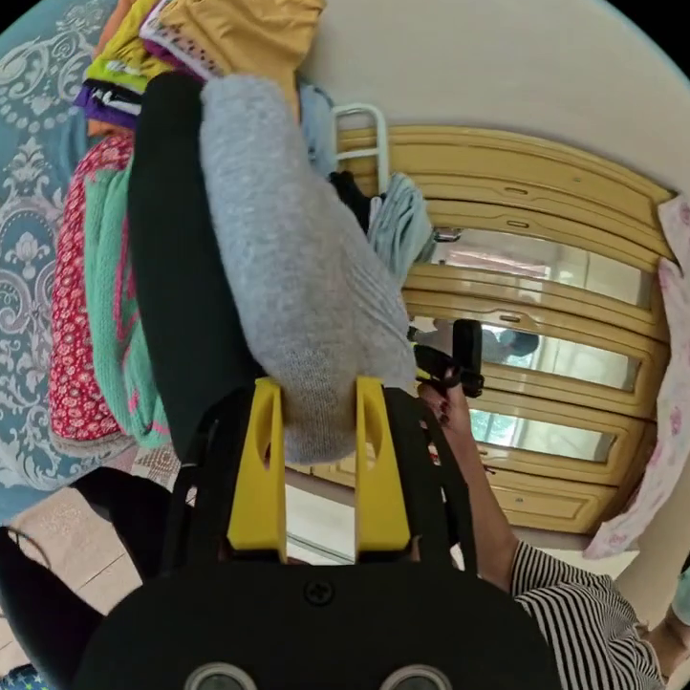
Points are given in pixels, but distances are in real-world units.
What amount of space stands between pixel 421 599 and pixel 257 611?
0.04m

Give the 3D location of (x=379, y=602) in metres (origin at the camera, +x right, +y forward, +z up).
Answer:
(0.009, 0.038, -0.051)

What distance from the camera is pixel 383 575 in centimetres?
4.3

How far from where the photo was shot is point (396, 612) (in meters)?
0.04

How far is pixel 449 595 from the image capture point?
0.04 meters

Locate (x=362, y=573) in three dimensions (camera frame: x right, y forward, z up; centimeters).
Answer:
(0.5, 4.3, -4.8)

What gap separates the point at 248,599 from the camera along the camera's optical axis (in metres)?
0.04

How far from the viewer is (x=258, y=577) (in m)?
0.04

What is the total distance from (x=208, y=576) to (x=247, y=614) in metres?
0.01

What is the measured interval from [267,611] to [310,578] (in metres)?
0.01

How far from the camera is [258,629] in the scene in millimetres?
30

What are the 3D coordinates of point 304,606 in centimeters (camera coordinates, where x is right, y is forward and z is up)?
(-0.7, 3.6, -5.1)

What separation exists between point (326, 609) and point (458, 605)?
2.9 centimetres

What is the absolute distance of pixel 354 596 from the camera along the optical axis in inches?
1.53

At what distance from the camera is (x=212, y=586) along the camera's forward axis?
0.04 m

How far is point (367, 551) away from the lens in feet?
0.18

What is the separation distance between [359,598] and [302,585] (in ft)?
0.04
